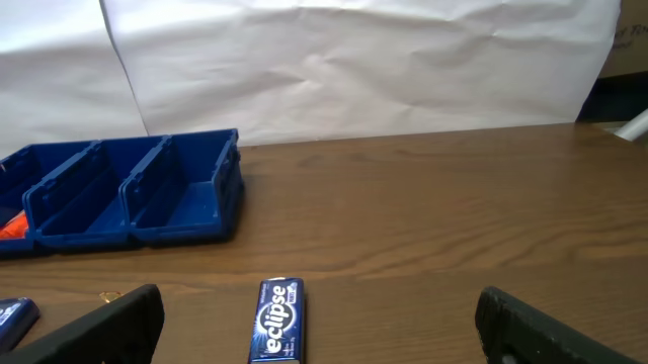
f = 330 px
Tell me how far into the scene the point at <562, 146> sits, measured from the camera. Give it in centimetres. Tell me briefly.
The point at <562, 146> lies at roughly 55.1 centimetres from the camera.
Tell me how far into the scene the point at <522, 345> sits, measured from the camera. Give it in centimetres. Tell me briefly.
The point at <522, 345> lies at roughly 7.7 centimetres from the camera.
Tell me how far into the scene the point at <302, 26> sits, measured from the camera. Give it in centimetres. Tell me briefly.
The point at <302, 26> lies at roughly 50.4 centimetres from the camera.
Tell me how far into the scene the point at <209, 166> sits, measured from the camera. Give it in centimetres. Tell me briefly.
The point at <209, 166> lies at roughly 48.8 centimetres from the camera.
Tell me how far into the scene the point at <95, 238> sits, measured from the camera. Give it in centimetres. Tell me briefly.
The point at <95, 238> lies at roughly 35.7 centimetres from the camera.
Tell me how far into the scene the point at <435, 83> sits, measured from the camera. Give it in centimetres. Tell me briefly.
The point at <435, 83> lies at roughly 57.0 centimetres from the camera.
